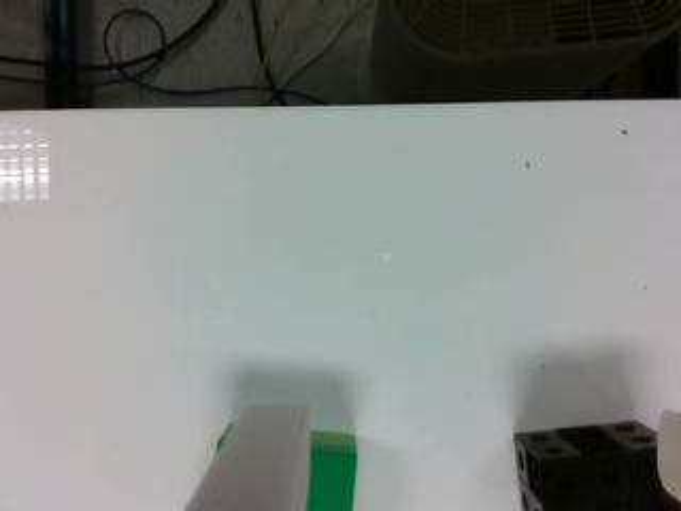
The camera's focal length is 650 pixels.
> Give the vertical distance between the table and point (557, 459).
It's 3.6 cm up.
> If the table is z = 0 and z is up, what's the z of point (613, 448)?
It's 2.8 cm up.
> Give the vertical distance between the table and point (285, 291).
It's 0.0 cm up.
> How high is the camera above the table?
It's 30.5 cm up.
